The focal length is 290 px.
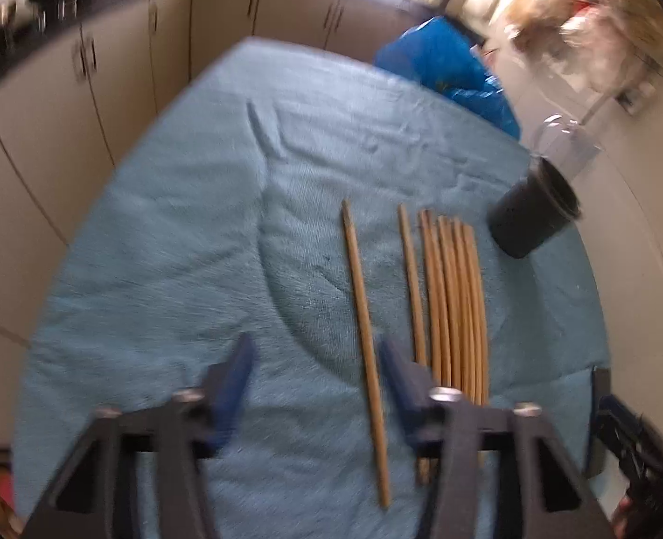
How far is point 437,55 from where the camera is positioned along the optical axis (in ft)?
1.858

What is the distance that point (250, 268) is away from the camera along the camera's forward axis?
194 mm

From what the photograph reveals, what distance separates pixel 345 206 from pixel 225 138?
5.32 inches

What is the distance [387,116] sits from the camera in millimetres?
345

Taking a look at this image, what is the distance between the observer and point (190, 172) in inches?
8.46

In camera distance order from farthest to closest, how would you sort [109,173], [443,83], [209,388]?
[109,173] → [443,83] → [209,388]

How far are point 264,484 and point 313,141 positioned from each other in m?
0.298

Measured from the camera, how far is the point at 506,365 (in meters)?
0.221

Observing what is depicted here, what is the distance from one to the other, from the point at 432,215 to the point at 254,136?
0.639 feet

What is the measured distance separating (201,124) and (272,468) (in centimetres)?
30.4

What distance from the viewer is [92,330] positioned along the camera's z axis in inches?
5.35

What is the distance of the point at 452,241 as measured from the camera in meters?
0.266

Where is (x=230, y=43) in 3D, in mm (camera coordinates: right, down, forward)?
(-498, -1148, 1052)

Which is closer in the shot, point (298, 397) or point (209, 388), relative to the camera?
point (209, 388)

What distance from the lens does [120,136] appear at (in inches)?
33.21

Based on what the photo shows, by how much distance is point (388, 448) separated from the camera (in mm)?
162

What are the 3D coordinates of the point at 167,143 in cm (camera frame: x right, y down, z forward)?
(-15.5, -12.1, 22.2)

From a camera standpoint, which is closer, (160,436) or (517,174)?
(160,436)

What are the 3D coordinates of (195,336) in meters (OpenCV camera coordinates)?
(-0.084, 0.042, 0.161)

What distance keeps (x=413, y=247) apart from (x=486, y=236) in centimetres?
11.5

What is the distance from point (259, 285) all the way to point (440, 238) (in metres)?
0.174

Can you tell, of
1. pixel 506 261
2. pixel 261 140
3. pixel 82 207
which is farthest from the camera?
pixel 82 207

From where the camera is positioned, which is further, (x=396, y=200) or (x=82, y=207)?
(x=82, y=207)
